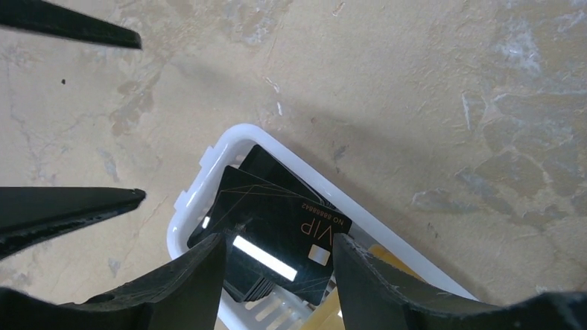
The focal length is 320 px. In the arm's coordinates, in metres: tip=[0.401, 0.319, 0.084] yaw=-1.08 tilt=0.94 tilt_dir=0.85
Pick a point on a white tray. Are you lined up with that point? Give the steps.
White tray: pixel (245, 318)
Going straight down, the gripper lands at: (307, 232)
Error right in the image: about -0.041 m
Error up in the image: about -0.054 m
Image right, in the arm's axes = (cos(yaw), sin(yaw)) = (cos(-1.08), sin(-1.08)) = (0.471, -0.882)
Image up, in the arm's axes = (-sin(yaw), cos(yaw)) = (0.882, 0.471)
Move = error right * image right + error up * image up = -0.041 * (0.471, -0.882) + (-0.054) * (0.882, 0.471) = (-0.067, 0.011) m
Target = tip + move = (0.401, 0.319) + (-0.067, 0.011) = (0.334, 0.330) m
Length of the move = sqrt((-0.067)^2 + 0.011^2) = 0.068 m
Lined up (within 0.02 m)? 0.068 >= 0.02, so no
